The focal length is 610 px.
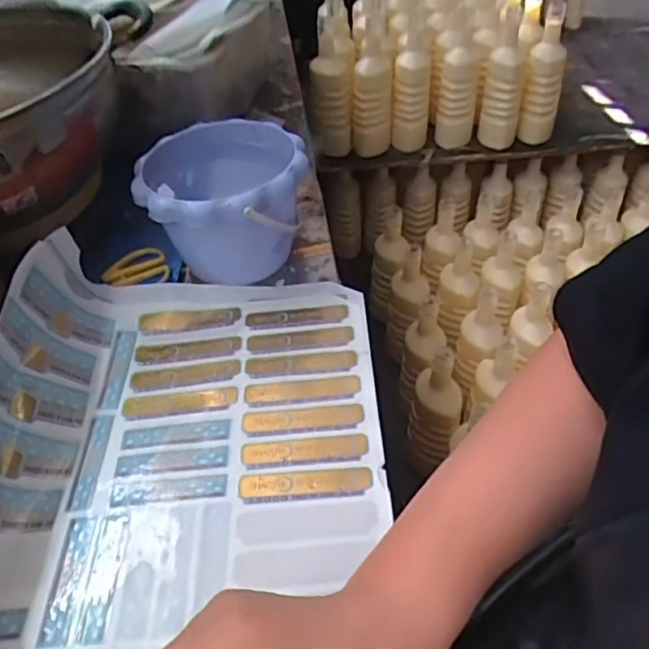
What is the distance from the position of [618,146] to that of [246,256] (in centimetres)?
103.1

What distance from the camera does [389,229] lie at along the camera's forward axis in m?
1.155

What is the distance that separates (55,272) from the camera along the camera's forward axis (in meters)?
0.512

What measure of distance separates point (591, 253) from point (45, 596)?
1.034 m

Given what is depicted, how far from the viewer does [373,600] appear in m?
0.278

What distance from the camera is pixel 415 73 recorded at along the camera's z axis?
1.194 meters

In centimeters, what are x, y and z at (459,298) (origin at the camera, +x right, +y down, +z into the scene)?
(24.6, -4.8, 111.4)

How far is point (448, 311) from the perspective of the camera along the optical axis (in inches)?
45.78

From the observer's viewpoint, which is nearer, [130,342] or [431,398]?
[130,342]

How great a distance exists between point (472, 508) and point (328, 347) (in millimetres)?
227

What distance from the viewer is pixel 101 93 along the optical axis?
562mm

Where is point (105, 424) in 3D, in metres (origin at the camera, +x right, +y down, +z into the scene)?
(-0.175, 0.080, 0.486)

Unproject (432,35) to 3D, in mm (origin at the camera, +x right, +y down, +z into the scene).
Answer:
(228, -612, 1288)

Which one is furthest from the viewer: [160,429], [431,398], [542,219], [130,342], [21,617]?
[542,219]

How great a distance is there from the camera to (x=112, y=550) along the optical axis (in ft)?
1.323

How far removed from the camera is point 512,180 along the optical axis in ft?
4.326

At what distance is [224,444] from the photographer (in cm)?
45.9

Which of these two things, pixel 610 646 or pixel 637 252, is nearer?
pixel 610 646

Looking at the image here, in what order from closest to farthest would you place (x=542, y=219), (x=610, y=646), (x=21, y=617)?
(x=610, y=646) < (x=21, y=617) < (x=542, y=219)

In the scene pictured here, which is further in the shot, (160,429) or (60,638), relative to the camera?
(160,429)

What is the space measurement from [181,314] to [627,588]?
0.424 m

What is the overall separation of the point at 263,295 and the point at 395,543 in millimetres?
310

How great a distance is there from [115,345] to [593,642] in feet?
1.414
